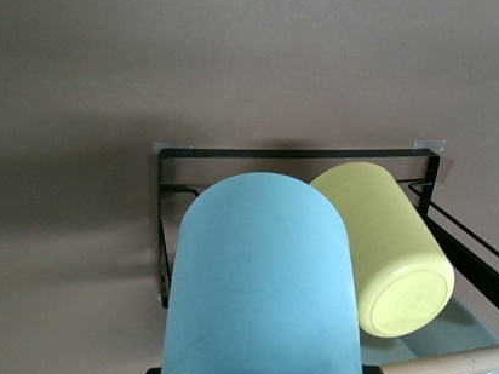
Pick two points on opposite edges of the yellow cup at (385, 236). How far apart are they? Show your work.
Actual size: about 9.8 cm
Opposite edges: (360, 162), (417, 328)
Apparent size = sqrt((417 - 360)^2 + (328 - 162)^2) = 176 px
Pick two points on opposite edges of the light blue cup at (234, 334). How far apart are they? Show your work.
Actual size: about 5.7 cm
Opposite edges: (166, 334), (357, 334)
Apparent size = 357 - 166 = 191 px
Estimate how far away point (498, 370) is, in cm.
28.8
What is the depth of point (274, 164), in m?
0.364
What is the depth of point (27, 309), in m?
0.352
